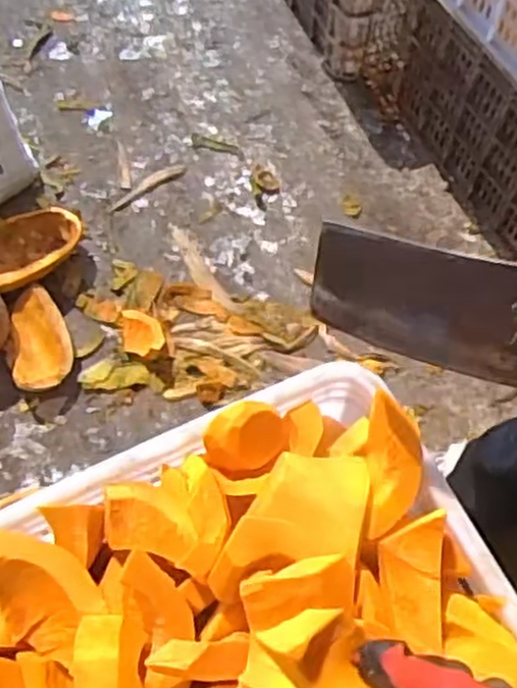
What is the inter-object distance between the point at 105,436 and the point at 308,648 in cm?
82.0

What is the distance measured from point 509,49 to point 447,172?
0.285 m

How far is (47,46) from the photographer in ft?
4.730

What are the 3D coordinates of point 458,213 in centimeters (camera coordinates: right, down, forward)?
(34.8, -22.7, 134.3)

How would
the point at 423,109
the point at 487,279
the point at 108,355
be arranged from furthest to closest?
1. the point at 423,109
2. the point at 108,355
3. the point at 487,279

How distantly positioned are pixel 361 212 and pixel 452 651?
0.940m

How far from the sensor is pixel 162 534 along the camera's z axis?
1.780ft

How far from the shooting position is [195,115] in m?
1.407

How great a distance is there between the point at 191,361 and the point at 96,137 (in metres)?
0.470

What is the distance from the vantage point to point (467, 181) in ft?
4.408

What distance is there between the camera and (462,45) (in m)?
1.206

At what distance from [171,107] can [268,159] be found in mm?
208

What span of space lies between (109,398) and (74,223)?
0.984ft

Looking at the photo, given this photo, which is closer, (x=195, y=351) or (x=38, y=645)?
(x=38, y=645)

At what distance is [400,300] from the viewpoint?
505 millimetres

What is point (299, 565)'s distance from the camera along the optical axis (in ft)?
1.623

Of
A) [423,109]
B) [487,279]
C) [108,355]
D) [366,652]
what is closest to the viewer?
[366,652]

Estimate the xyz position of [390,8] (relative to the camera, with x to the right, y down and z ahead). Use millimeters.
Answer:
(232, -590, 1377)

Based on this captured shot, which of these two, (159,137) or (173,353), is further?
(159,137)

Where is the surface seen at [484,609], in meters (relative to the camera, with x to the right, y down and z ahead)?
(0.163, 0.191, 0.542)

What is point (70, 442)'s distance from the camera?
3.671 feet

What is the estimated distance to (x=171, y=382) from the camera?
1.165m

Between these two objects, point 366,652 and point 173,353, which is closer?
point 366,652
